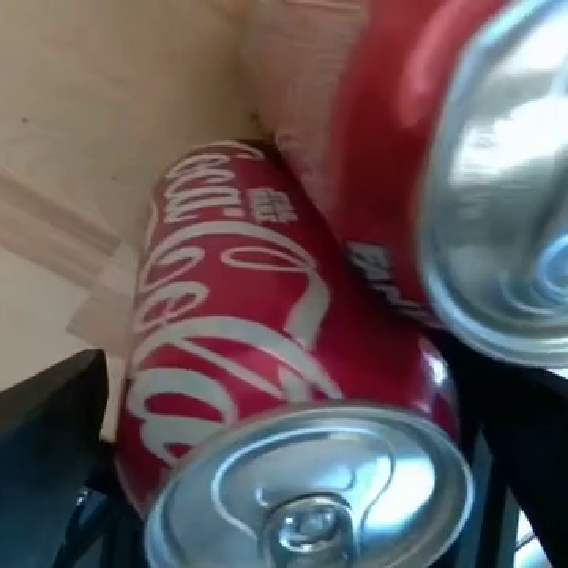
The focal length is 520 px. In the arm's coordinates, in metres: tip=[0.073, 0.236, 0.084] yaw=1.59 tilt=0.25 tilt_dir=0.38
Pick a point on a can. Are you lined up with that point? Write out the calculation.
Can: pixel (292, 466)
Where the gripper would land: (304, 374)
Offset right in the picture ≈ -0.008 m
Offset up in the picture ≈ 0.012 m (measured in the arm's xy plane; from this camera angle, the point appears below the landing spot)
Picture right, in the arm's axes = (cos(yaw), sin(yaw)) = (cos(1.59), sin(1.59)) = (-0.019, 1.000)
Picture up, in the arm's axes = (-sin(yaw), cos(yaw)) = (-1.000, -0.019)
Move = offset right × picture right + offset up × picture up = -0.008 × (-0.019, 1.000) + 0.012 × (-1.000, -0.019) = (-0.012, -0.008) m
Goal = tip + move = (0.073, 0.236) + (-0.012, -0.008) = (0.061, 0.228) m
Distance to move = √((-0.012)² + (-0.008)²) = 0.014 m
Lined up (within 0.02 m)? 0.014 < 0.02, so yes
